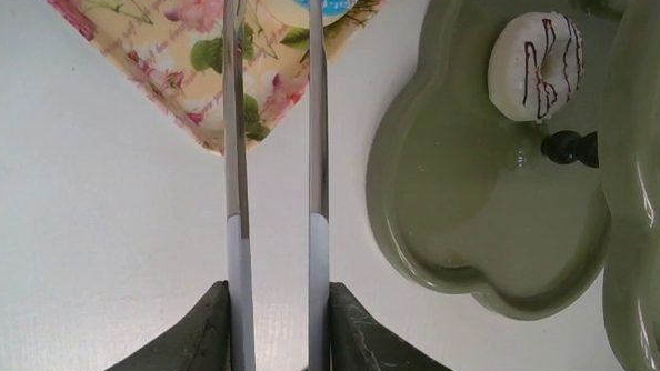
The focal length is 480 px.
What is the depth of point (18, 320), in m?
0.242
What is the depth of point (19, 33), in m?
0.214
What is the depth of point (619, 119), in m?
0.185
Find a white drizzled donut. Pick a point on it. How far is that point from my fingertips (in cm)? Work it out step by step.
Where the fingertips would meet: pixel (281, 293), depth: about 14.9 cm
White drizzled donut: pixel (537, 61), depth: about 29.8 cm
Ahead = object depth - fingertip depth = 29.8 - 14.9 = 14.9 cm
Right of the fingertips: about 16.0 cm
Down from the fingertips: about -12.7 cm
Distance = sqrt(ahead^2 + right^2 + down^2) = sqrt(14.9^2 + 16.0^2 + (-12.7)^2) = 25.3 cm
